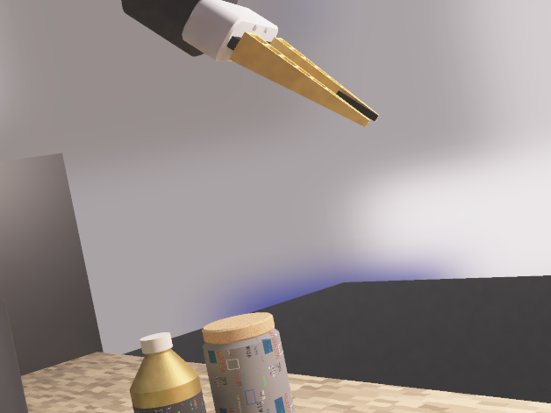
ok so the jar at (247, 367) and pixel (303, 378), which one is further away from the camera in this shot
Format: JSON
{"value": "pixel (303, 378)"}
Would pixel (218, 395) be more than 500mm from the camera in this shot? Format: JSON
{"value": true}
Straight-line distance, the jar at (247, 367) to the bottle at (166, 382)? [mm] Format: JSON
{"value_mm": 91}
In this picture, how far from the camera is the bottle at (166, 382)? [mm] Format: JSON
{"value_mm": 710}
Quick sanity check: pixel (210, 375) more than 390mm out from the camera? Format: JSON
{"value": true}
How much distance lies between pixel (218, 395) and pixel (204, 373), point to point? [mm] Format: JSON
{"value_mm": 431}
I'm trying to figure out if pixel (204, 373) or pixel (79, 250) is closer to the camera. Which? Format: JSON
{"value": "pixel (204, 373)"}
